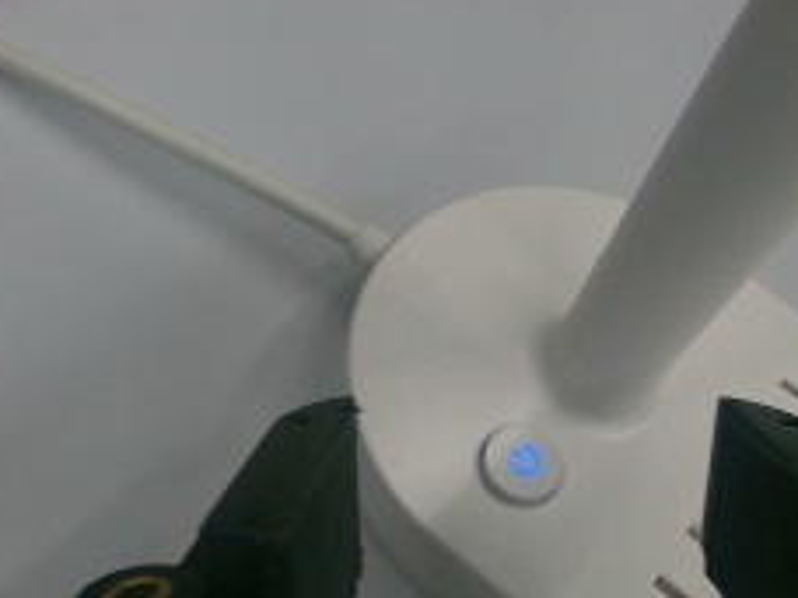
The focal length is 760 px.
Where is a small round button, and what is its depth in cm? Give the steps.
Location: (519, 449)
Edge pixels: (491, 435), (551, 494)
Size in pixels = sqrt((551 - 491)^2 + (494 - 435)^2) = 84 px
Real size ≈ 1.5 cm
Distance from the camera = focal length * real size / size in pixels = 760 * 1.5 / 84 = 13.6 cm
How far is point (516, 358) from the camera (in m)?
0.154
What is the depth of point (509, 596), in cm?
13.3
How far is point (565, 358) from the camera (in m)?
0.145
